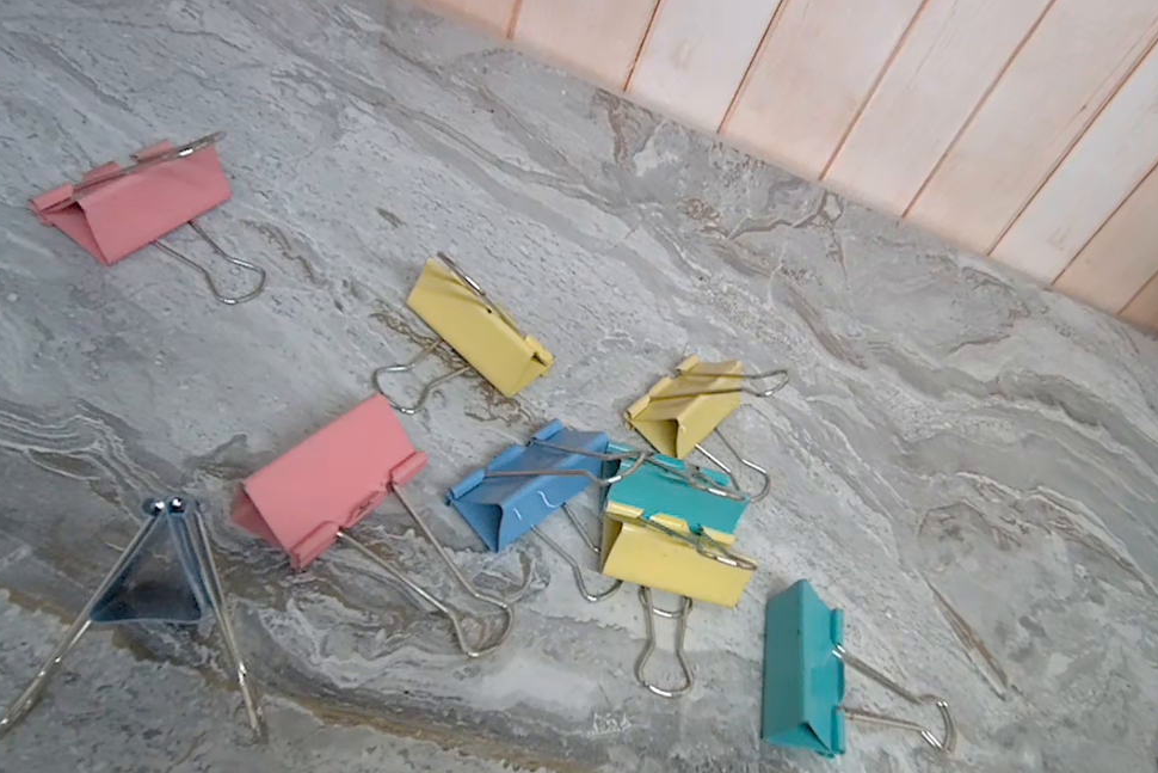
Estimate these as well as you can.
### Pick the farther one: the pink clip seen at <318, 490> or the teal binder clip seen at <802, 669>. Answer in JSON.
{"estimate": "teal binder clip"}

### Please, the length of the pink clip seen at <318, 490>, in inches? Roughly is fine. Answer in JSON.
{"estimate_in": 2}

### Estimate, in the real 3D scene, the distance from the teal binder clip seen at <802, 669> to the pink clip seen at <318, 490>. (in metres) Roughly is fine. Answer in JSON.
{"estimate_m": 0.15}

